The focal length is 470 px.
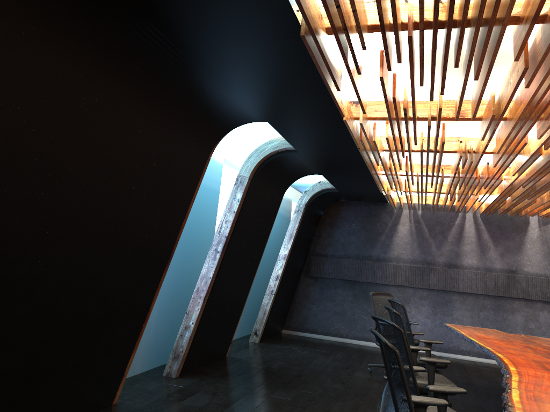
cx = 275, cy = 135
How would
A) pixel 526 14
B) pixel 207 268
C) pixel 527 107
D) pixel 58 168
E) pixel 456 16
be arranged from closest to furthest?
pixel 526 14, pixel 456 16, pixel 58 168, pixel 527 107, pixel 207 268

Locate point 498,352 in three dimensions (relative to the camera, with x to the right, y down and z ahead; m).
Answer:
(2.52, 2.45, 5.30)

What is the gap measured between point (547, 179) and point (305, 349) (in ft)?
17.4

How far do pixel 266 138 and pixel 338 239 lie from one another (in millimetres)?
3966

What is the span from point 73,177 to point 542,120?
397cm

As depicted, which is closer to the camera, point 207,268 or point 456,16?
point 456,16

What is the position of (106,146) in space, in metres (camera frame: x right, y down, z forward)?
(-1.31, 0.09, 3.67)

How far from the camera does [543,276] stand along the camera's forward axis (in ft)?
31.0

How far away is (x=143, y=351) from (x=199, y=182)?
265 centimetres

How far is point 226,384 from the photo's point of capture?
5963mm

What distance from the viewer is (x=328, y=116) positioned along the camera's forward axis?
15.5ft

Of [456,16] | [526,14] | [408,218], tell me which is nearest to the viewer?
[526,14]

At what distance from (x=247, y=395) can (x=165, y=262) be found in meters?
2.04

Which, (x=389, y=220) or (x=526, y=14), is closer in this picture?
(x=526, y=14)

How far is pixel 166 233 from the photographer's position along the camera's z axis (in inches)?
191

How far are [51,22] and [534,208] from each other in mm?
8479

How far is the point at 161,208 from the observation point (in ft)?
15.2

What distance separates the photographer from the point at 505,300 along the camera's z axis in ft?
31.2

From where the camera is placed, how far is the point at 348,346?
965 centimetres

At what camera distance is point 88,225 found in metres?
3.73

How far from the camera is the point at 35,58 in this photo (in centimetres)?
288

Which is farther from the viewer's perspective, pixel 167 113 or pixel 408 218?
pixel 408 218

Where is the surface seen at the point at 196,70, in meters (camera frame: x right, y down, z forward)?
(-0.65, -0.53, 3.87)
